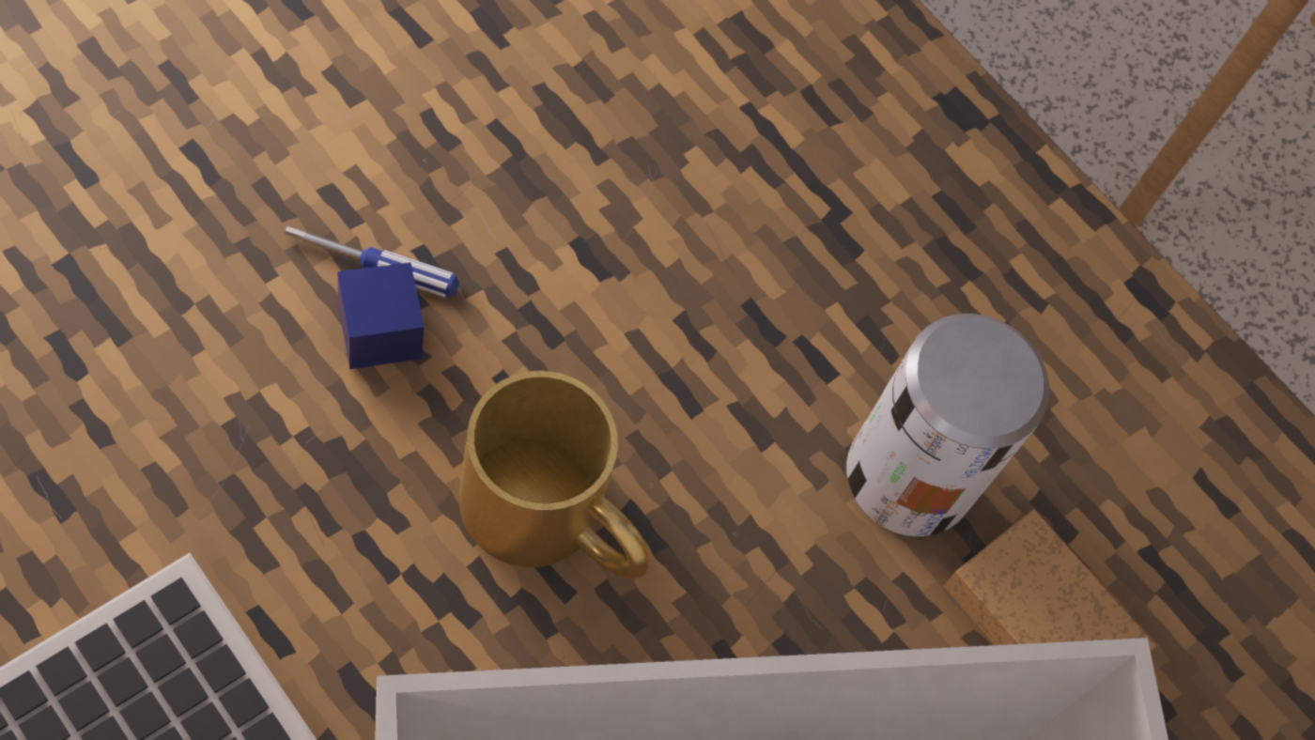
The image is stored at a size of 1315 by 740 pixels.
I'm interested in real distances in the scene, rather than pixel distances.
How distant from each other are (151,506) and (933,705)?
37.3 centimetres

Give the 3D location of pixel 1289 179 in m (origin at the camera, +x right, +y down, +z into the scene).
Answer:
(0.687, -0.207, 2.043)

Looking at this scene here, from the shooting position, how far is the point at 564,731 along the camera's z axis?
764 millimetres

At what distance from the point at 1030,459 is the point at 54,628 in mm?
481

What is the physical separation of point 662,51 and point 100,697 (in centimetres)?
45.3

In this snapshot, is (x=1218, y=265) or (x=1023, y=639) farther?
(x=1218, y=265)

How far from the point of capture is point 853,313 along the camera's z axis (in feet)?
3.21

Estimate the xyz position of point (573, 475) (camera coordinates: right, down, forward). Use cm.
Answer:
(-4.1, 5.1, 91.3)

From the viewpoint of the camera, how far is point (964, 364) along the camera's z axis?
2.739 feet

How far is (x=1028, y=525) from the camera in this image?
36.05 inches

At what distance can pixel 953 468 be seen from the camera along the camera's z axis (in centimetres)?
84.6

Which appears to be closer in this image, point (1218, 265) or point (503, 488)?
point (503, 488)

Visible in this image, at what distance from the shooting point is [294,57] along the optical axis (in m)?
1.00

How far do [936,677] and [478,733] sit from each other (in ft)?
0.60

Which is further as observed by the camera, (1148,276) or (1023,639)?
(1148,276)

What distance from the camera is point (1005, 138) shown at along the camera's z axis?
1039mm

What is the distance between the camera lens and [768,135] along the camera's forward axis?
1.02 m
